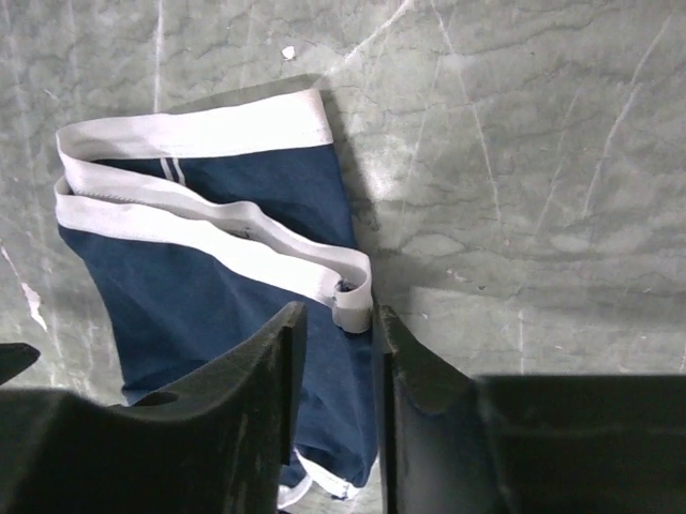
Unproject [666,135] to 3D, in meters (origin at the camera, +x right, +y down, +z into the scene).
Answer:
(0.079, -0.030, 0.110)

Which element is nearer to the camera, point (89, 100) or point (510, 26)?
point (510, 26)

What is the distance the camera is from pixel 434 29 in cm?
12.1

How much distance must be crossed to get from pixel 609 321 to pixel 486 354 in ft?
0.138

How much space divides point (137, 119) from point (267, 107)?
0.199 ft

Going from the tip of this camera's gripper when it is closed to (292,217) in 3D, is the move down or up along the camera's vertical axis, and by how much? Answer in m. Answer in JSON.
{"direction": "up", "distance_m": 0.032}

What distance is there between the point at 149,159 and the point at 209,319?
0.070m

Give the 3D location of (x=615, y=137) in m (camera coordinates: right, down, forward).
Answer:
(0.069, -0.030, 0.115)

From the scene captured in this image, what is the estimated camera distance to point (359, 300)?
0.469 ft

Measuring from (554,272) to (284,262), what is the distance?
85mm

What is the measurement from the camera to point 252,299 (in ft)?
0.584

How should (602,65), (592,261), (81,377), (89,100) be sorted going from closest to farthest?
(602,65) < (592,261) < (89,100) < (81,377)

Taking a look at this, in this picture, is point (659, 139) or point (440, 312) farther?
point (440, 312)

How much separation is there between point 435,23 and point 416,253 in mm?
70

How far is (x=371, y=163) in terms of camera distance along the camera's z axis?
0.483 ft

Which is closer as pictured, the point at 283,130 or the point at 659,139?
the point at 659,139

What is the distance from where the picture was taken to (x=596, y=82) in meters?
0.111

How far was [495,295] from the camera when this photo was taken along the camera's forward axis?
0.151 meters

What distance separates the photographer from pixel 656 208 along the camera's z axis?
4.65 inches

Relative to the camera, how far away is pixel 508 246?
0.462 ft

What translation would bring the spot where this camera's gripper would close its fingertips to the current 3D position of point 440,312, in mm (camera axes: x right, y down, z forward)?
(35, 1, 14)

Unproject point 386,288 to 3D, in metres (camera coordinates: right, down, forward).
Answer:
(0.016, 0.011, 0.168)

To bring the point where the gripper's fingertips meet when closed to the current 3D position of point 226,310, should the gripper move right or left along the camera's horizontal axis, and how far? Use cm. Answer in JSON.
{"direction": "left", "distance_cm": 4.7}

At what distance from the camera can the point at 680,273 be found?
0.123m

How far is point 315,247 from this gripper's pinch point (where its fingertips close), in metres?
0.023

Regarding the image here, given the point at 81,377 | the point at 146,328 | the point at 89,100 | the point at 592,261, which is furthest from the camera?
the point at 81,377

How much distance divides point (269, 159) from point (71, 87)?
0.315 ft
